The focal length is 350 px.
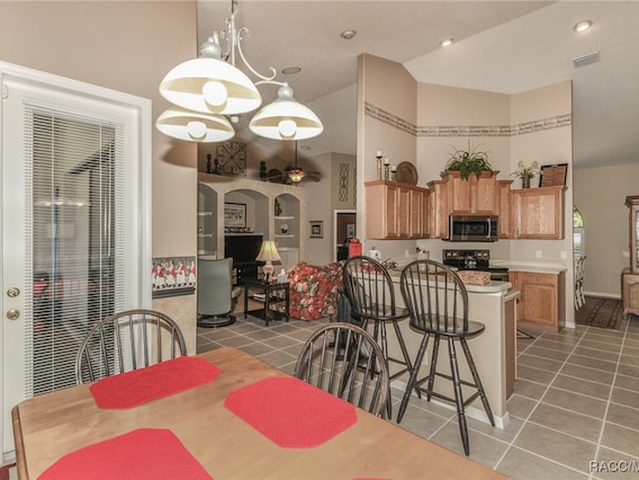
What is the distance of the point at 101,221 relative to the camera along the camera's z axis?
253cm

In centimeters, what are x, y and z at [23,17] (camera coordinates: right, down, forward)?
(-182, -136, 211)

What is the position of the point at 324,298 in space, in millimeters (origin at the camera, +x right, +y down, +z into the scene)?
(78, 899, 5440)

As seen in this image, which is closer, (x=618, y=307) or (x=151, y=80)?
(x=151, y=80)

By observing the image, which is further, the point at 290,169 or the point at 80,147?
the point at 290,169

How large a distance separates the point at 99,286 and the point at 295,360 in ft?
6.86

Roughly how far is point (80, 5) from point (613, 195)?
9670 millimetres

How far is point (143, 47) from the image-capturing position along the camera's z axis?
262 centimetres

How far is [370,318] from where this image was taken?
110 inches

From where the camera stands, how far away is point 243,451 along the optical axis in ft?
3.42

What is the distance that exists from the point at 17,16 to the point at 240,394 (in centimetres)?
259

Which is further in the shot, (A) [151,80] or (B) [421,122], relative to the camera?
(B) [421,122]

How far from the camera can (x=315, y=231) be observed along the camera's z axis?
9.54 metres

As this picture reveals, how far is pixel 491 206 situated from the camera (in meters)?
5.29

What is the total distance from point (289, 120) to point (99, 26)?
5.82ft

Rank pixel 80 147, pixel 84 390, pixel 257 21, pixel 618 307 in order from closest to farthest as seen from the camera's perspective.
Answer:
pixel 84 390 → pixel 80 147 → pixel 257 21 → pixel 618 307

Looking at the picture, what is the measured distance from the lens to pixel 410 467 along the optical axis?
0.99m

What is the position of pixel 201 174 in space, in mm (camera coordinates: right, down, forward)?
(-2576, -1445, 7607)

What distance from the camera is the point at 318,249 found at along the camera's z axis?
30.9 feet

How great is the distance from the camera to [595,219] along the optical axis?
7890 mm

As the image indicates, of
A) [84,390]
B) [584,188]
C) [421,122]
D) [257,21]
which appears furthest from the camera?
[584,188]

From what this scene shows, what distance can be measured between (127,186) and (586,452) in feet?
11.9

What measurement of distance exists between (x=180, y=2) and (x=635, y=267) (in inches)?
287
